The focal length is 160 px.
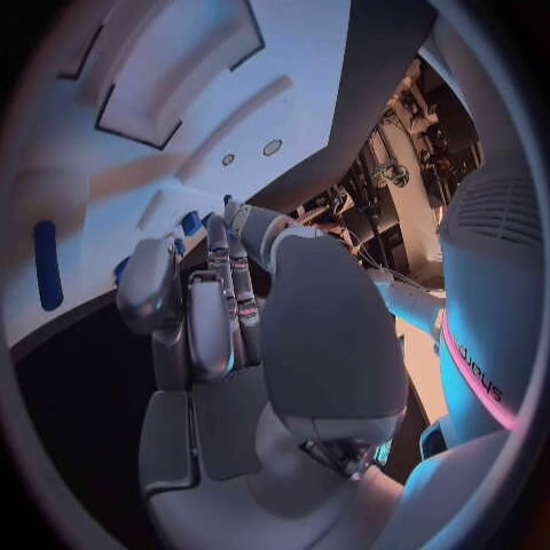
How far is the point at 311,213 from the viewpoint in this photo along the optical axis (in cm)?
153.8

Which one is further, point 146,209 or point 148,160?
point 146,209

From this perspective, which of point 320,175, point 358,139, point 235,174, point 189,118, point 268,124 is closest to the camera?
point 189,118

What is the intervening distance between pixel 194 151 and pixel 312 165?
0.24m

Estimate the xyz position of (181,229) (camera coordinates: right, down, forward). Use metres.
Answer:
(-0.127, -0.051, 0.194)

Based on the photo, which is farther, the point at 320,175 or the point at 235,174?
the point at 320,175

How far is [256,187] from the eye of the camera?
232 mm

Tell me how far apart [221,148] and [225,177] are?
4.4 centimetres

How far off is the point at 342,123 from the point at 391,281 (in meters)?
0.42

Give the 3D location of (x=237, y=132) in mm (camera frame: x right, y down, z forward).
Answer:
(-27, -90, 101)

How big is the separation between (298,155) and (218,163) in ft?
0.43

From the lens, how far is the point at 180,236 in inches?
8.38

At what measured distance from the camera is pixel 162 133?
54 millimetres

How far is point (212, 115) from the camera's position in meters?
0.08

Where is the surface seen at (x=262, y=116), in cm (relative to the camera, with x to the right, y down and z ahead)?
(-0.7, -10.1, 9.9)

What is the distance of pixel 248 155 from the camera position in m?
0.14

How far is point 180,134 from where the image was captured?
7.6 centimetres

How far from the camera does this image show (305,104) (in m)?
0.11

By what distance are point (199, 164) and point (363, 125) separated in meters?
0.27

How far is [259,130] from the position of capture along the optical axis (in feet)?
0.37

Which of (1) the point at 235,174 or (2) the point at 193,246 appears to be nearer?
(1) the point at 235,174

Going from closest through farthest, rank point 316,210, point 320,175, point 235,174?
point 235,174 → point 320,175 → point 316,210

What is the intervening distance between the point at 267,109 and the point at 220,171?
0.07 metres
